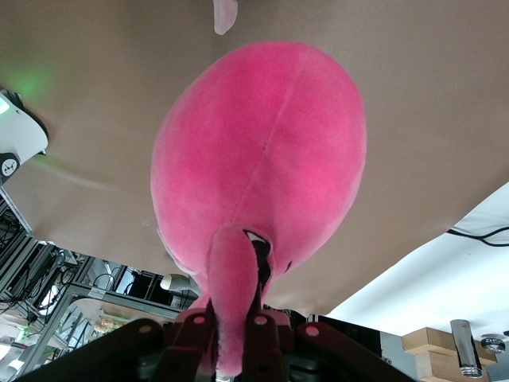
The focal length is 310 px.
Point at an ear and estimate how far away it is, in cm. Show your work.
Pixel: (232, 256)
Edge pixels: (211, 299), (253, 299)
Size in the image = 253 − 211 = 42 px
Actual size ≈ 1.8 cm
Depth = focal length × actual size / size in the image = 310 × 1.8 / 42 = 13.3 cm
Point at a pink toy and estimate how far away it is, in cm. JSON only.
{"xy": [260, 146], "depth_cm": 17.2}
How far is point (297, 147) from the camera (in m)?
0.17
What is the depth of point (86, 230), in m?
1.06
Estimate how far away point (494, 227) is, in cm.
67.9
